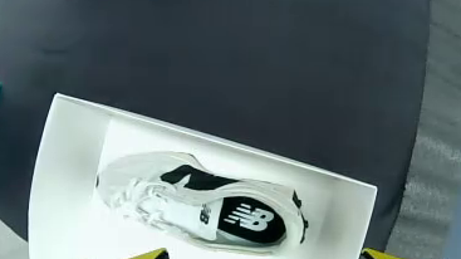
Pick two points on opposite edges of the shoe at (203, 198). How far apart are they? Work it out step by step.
Actual span ≈ 8.3 cm
Endpoints: (189, 240), (212, 173)
Span in the image = √((212 - 189)² + (240 - 173)²) = 71 px
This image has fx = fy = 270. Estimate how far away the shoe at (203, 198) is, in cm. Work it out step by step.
Distance = focal length × actual span / span in the image = 270 × 8.3 / 71 = 31.6 cm
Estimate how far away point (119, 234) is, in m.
0.367
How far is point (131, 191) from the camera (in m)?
0.295
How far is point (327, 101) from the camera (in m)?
0.384
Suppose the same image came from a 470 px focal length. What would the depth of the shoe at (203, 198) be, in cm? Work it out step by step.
Distance = focal length × actual span / span in the image = 470 × 8.3 / 71 = 54.9 cm
